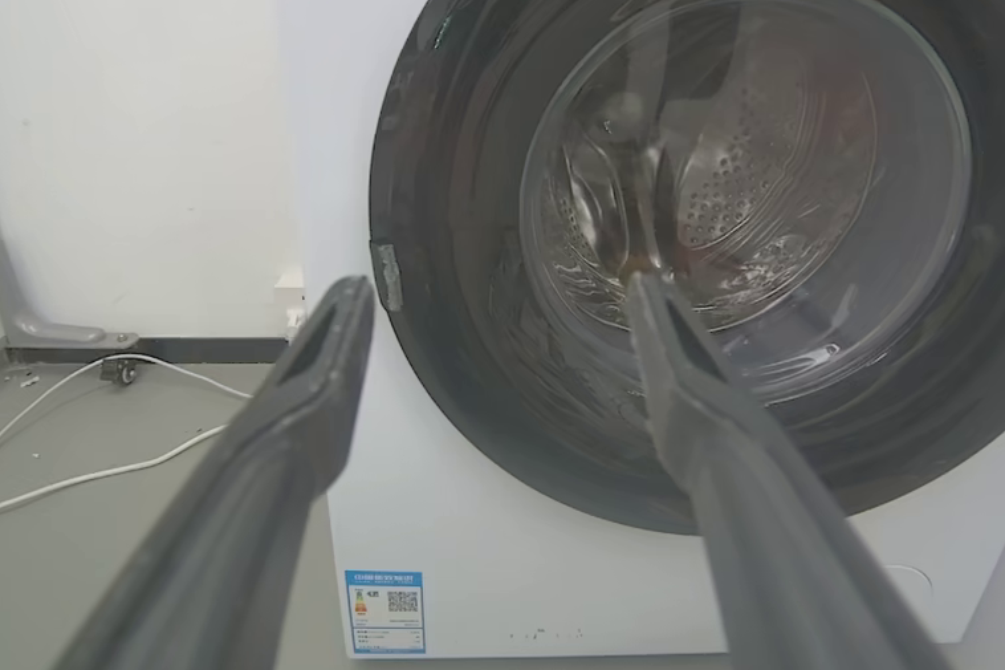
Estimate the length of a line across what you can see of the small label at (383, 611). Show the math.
True span: about 6.9 cm
Opposite edges: (350, 613), (423, 610)
Apparent span = sqrt((423 - 350)^2 + (613 - 610)^2) = 73 px
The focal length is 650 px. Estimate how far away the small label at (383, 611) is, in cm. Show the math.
Depth = focal length * true span / apparent span = 650 * 6.9 / 73 = 61.4 cm
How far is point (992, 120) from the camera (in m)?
0.41
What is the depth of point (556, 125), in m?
0.44
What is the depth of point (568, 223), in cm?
48.9
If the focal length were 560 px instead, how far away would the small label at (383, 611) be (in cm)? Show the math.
Depth = focal length * true span / apparent span = 560 * 6.9 / 73 = 52.9 cm
